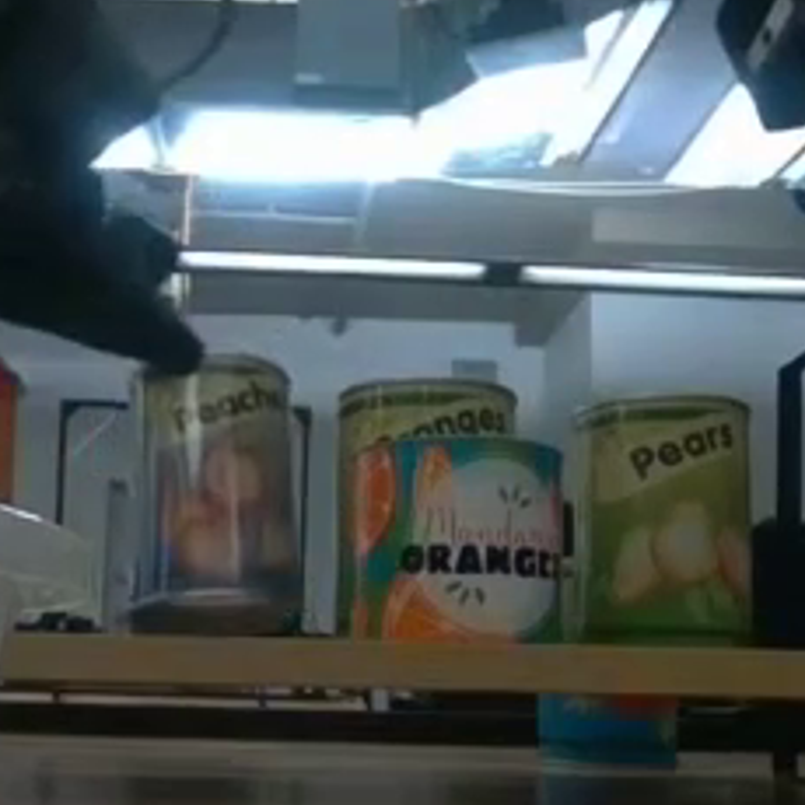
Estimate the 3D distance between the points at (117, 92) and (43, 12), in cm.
7.8
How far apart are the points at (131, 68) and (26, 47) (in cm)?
4.0
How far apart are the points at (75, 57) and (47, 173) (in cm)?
4.6
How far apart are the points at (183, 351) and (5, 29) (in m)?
0.17
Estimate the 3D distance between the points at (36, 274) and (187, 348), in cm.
6.4
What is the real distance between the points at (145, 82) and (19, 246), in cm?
8.7
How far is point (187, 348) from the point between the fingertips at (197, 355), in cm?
0.6
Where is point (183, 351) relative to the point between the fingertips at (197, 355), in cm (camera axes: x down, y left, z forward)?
-0.1, 0.5, -0.4
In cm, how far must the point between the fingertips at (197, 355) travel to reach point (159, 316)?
2.1
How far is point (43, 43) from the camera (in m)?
0.43
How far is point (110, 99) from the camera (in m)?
0.45
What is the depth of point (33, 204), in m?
0.42
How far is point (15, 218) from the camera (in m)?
0.42
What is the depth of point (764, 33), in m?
0.40
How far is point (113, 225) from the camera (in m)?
0.46
